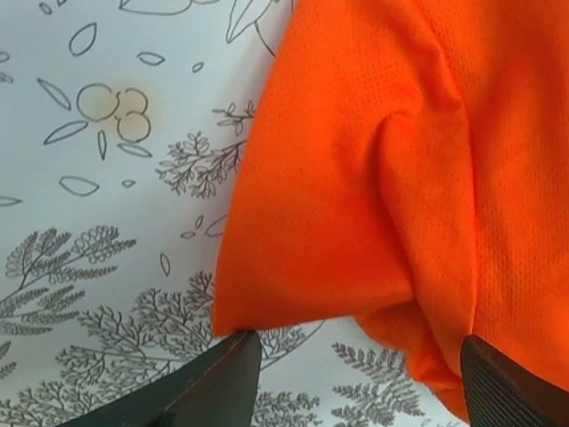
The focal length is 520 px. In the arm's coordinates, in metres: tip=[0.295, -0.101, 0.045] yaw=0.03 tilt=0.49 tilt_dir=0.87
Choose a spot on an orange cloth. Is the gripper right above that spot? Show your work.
Orange cloth: pixel (532, 154)
Spot straight below the gripper: (325, 288)
Gap right in the image ≈ 0.050 m
Gap up in the image ≈ 0.051 m
Image right, in the arm's axes = (cos(yaw), sin(yaw)) = (cos(0.03), sin(0.03)) = (1.000, 0.030)
Image up, in the arm's axes = (-sin(yaw), cos(yaw)) = (-0.030, 1.000)
Move = gap right · image right + gap up · image up = 0.050 · (1.000, 0.030) + 0.051 · (-0.030, 1.000) = (0.048, 0.052) m
New position = tip + move = (0.295, -0.101) + (0.048, 0.052) = (0.343, -0.049) m
Length of the move = √(0.048² + 0.052²) = 0.071 m
Lined up (within 0.02 m)? 0.071 ≥ 0.02, so no
